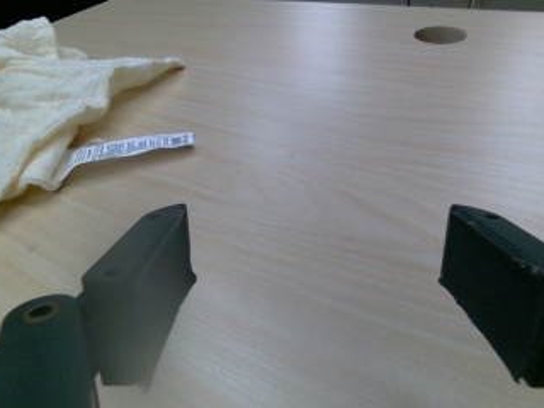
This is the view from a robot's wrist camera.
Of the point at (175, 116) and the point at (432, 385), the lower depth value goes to the point at (432, 385).
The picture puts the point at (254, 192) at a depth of 22 cm.
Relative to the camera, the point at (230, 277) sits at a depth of 18 cm.
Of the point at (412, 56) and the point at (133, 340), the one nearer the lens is the point at (133, 340).
